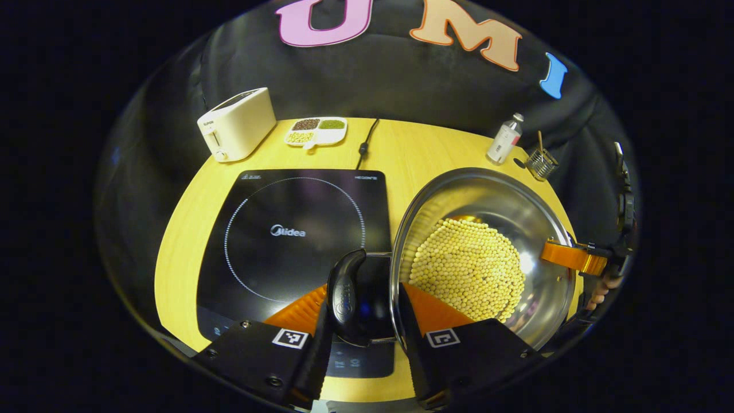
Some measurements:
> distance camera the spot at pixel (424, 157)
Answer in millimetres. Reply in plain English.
About 401 mm.
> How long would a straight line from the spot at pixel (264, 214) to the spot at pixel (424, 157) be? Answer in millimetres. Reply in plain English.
360 mm or so.
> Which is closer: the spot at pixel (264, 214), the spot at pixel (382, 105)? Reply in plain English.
The spot at pixel (264, 214).
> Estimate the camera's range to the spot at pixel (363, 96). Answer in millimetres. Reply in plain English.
It's 427 mm away.
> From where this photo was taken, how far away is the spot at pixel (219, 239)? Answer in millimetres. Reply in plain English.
196 mm from the camera.
